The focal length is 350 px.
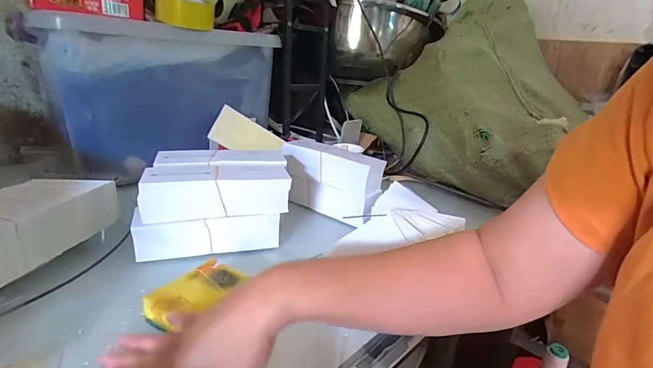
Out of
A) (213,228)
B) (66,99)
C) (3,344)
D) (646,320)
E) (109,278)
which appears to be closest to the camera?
(646,320)

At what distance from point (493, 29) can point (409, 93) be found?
289mm

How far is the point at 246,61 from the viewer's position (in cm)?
79.9

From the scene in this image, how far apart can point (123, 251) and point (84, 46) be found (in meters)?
0.388

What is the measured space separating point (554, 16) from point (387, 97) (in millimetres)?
542

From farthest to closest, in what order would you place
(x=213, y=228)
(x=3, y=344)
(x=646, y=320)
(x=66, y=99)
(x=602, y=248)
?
(x=66, y=99) → (x=213, y=228) → (x=3, y=344) → (x=602, y=248) → (x=646, y=320)

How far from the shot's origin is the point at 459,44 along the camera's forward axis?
2.941ft

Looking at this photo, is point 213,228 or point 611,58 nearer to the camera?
point 213,228

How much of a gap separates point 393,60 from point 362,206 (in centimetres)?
55.9

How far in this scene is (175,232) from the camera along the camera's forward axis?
499mm

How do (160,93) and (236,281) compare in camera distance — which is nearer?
(236,281)

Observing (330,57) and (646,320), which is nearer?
(646,320)

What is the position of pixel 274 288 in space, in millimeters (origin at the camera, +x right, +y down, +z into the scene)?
(-38, 78, 267)

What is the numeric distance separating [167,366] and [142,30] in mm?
601

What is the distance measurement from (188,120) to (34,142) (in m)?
0.361

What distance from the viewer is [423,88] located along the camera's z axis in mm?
883

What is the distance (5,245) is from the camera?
0.391 m

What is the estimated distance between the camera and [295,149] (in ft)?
2.240

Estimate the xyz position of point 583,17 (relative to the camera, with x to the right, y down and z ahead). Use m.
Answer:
(0.702, -0.455, 0.949)

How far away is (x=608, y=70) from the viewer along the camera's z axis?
3.117 ft

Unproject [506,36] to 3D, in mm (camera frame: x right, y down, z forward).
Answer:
(453, -370, 877)

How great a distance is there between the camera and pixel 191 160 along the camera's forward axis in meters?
0.555

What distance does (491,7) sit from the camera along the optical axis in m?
0.967
